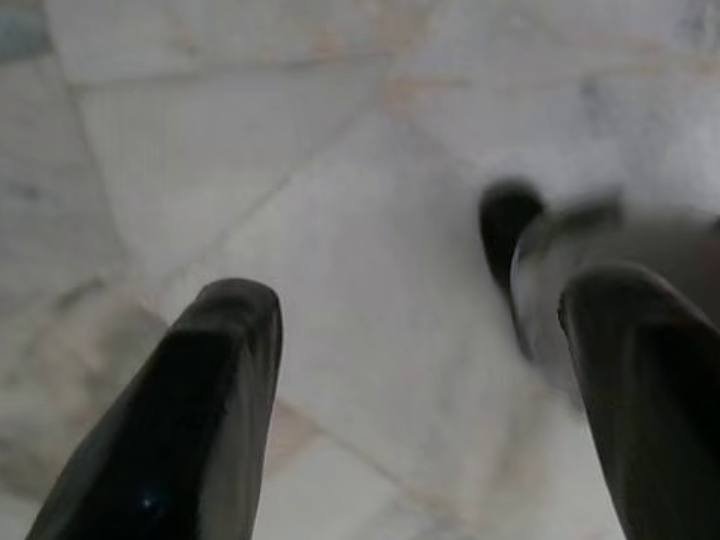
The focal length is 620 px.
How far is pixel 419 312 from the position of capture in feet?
2.08

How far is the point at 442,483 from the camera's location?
2.140 ft

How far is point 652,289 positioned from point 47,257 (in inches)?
27.90

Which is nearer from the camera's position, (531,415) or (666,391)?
(666,391)

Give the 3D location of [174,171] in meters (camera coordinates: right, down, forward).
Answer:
(-0.193, -0.103, 0.647)

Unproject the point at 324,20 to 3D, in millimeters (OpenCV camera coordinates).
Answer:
(-35, -247, 606)

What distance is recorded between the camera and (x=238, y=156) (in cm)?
63.6

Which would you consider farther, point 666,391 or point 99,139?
point 99,139

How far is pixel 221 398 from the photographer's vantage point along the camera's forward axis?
65 mm

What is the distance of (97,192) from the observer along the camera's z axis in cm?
66.2

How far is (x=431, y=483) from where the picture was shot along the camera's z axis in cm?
65.4

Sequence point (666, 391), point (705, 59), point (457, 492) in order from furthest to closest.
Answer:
point (457, 492) > point (705, 59) > point (666, 391)

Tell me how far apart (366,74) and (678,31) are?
0.988 feet

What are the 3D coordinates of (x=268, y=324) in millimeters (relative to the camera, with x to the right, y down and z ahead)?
(-14, 8, 92)

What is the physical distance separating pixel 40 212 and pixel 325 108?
0.33 meters

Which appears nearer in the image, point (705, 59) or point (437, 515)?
point (705, 59)

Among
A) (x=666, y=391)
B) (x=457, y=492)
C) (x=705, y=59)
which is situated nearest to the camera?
(x=666, y=391)

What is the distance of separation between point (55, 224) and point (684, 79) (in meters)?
0.66

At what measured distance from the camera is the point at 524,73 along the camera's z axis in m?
0.59

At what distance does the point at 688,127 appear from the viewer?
0.58 m

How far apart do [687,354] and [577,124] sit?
1.880ft

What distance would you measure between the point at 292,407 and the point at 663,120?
1.563 ft

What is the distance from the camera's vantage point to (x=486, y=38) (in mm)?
591
